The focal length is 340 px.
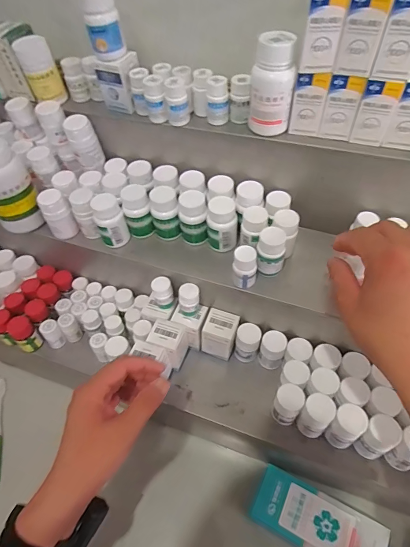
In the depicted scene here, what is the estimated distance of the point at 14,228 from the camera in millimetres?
489

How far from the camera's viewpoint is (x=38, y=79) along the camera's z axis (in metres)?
0.411

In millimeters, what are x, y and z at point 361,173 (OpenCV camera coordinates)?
(190, -122, 412)

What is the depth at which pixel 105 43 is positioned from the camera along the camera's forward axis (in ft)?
1.218

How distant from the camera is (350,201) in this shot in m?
0.419

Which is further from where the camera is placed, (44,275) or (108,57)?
(44,275)

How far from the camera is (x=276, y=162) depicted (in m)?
0.436

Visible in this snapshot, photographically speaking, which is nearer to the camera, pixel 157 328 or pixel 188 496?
pixel 157 328

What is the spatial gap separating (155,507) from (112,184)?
1.515 ft

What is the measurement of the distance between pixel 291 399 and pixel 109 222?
311 mm

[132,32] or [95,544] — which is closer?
[132,32]

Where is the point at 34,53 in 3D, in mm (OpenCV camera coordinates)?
(-208, -268, 416)

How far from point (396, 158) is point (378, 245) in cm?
20.1

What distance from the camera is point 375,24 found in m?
0.289

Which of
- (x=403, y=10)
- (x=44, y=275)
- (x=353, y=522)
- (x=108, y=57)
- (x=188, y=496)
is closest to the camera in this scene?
(x=403, y=10)

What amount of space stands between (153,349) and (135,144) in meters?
0.280

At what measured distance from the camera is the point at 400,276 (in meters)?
0.244

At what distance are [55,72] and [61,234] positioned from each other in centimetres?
20.6

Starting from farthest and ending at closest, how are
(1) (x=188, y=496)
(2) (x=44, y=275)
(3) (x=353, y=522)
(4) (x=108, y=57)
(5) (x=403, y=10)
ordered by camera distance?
(2) (x=44, y=275) → (1) (x=188, y=496) → (3) (x=353, y=522) → (4) (x=108, y=57) → (5) (x=403, y=10)

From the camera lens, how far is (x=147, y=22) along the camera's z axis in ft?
1.304

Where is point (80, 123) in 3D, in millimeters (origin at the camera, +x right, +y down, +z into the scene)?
(-156, -188, 426)

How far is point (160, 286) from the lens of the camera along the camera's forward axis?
0.447 meters

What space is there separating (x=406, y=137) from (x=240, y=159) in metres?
0.189
